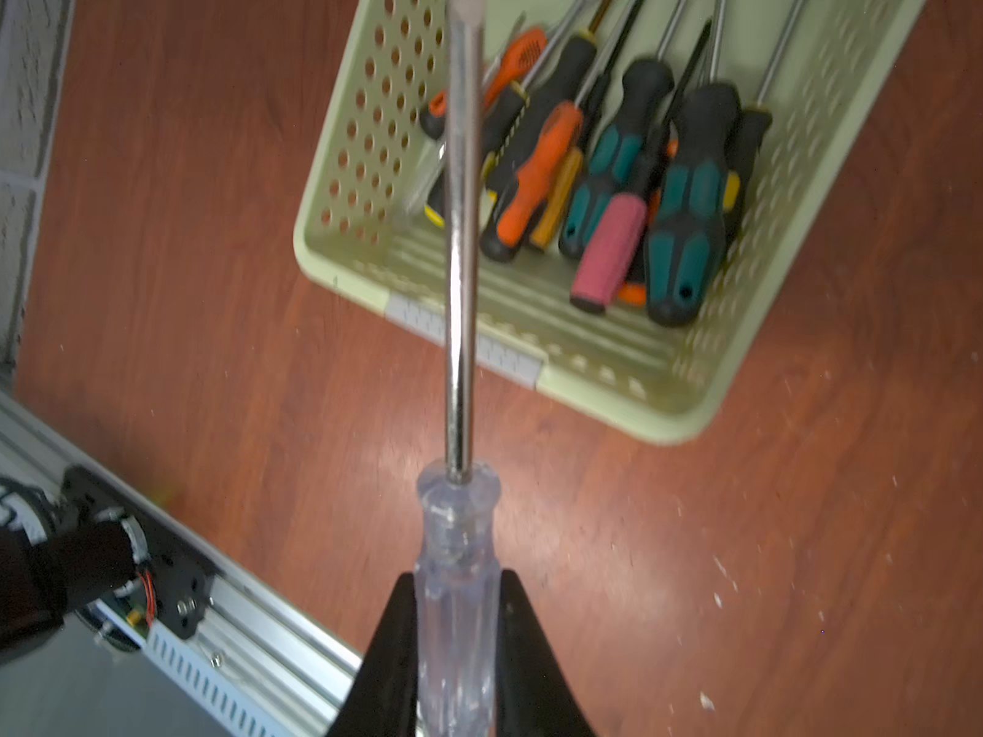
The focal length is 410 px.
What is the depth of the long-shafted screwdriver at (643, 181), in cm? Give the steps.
Actual span ~ 15.7 cm
Endpoints: (584, 309), (710, 36)
Apparent span = sqrt((710 - 584)**2 + (309 - 36)**2) = 301 px
Distance from the camera = focal length * actual span / apparent span = 410 * 15.7 / 301 = 21.4 cm
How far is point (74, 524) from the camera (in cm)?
39.4
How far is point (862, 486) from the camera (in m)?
0.210
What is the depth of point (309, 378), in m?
0.314
